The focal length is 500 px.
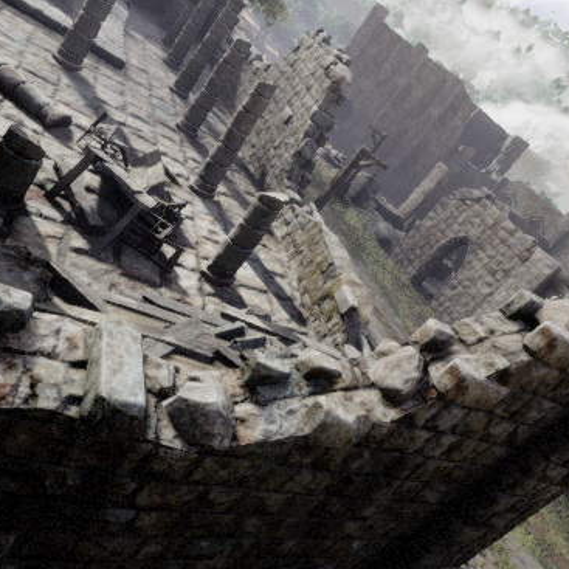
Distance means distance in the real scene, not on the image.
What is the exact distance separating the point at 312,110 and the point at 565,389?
465 inches

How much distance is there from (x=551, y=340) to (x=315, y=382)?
240cm

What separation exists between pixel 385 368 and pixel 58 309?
4663mm

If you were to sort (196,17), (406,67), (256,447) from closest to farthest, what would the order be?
1. (256,447)
2. (196,17)
3. (406,67)

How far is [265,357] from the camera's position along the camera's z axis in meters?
4.75

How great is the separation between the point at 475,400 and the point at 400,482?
4.77ft

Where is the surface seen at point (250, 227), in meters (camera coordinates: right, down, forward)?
(-0.60, -1.12, 9.69)

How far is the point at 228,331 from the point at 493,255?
17.5m

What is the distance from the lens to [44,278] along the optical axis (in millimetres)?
7708

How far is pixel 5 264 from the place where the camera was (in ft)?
24.5

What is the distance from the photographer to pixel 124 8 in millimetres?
22409

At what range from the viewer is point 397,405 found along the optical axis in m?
4.83

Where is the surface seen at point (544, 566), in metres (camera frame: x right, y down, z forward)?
(6.96, 7.52, 12.70)

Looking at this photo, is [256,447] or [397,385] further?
[397,385]

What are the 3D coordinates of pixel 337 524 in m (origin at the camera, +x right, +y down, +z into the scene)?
(0.65, 2.80, 5.92)

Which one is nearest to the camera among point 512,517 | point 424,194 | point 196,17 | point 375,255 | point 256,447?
point 256,447

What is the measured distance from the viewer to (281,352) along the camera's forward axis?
28.1 feet

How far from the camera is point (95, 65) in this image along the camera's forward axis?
15327mm

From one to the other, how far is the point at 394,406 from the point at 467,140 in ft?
182

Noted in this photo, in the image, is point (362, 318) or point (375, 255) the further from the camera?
point (375, 255)

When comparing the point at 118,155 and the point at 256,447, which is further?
the point at 118,155

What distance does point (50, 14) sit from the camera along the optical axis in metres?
15.2

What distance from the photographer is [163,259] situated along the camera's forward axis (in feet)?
32.6
